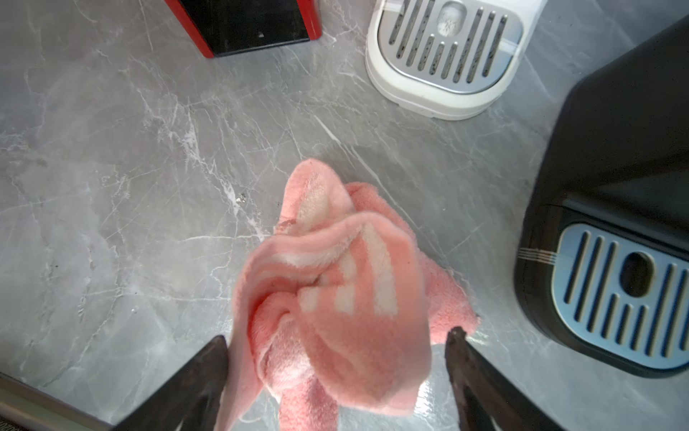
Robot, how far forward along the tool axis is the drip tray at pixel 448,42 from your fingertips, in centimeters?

15.9 centimeters.

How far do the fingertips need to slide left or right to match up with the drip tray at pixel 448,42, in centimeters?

8.5 centimeters right.

